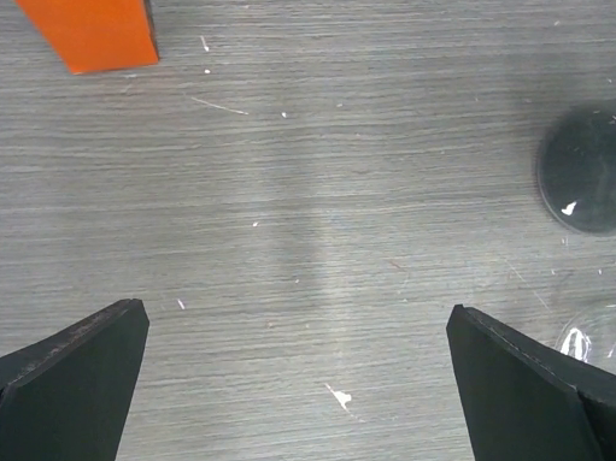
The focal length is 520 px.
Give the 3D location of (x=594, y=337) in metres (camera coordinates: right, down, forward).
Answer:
(0.198, 0.074, 0.356)

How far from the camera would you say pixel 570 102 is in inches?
14.10

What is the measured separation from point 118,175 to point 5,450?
26.9 cm

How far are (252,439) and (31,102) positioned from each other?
0.837ft

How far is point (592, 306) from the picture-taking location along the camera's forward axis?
14.04 inches

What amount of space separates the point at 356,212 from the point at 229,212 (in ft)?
0.269

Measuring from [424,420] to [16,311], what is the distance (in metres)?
0.273

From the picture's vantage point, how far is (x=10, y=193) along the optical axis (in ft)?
1.054

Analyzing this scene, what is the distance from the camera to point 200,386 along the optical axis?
33.0 centimetres

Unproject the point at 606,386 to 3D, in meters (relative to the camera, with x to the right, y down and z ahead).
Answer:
(0.050, 0.026, 0.085)

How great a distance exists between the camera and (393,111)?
1.135ft

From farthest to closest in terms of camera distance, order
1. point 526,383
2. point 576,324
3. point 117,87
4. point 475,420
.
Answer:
1. point 576,324
2. point 117,87
3. point 475,420
4. point 526,383

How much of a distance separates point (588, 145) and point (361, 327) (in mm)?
198

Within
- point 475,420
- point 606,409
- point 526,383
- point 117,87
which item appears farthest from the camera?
point 117,87

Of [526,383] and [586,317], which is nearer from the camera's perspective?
[526,383]

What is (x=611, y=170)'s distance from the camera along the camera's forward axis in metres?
0.357

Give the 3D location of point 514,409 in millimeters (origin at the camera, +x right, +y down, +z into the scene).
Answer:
(41, 36, 103)

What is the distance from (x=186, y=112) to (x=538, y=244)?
24.9cm

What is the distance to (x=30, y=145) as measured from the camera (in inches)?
12.72

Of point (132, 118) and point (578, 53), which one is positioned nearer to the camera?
point (132, 118)

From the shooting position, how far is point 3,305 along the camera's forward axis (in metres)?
0.319

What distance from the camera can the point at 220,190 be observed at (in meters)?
0.334

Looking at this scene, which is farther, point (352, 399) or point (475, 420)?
point (352, 399)
